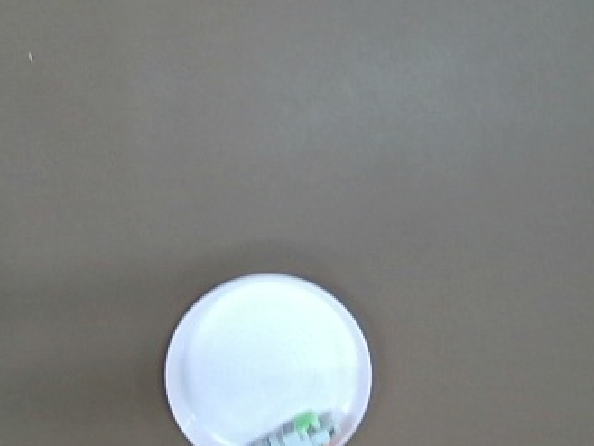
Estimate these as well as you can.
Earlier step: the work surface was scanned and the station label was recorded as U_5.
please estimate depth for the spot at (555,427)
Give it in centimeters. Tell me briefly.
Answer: About 65.5cm from the camera.
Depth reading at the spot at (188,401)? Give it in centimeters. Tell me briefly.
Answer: Depth: 63.0cm.
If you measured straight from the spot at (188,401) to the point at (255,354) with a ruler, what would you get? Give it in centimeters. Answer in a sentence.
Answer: It comes to 7.5cm.
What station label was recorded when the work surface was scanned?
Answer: The recorded station label was U_5.
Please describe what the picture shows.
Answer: The picture shows a round white plate on a plain greyish-brown surface, with a partly visible item in white, grey and green at the plate's lower edge.
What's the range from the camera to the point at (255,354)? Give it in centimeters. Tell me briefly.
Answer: Looks like 63.2cm.
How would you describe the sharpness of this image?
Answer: The image is somewhat soft and lacks fine detail.
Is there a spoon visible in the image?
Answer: No, there is no spoon visible in the image.
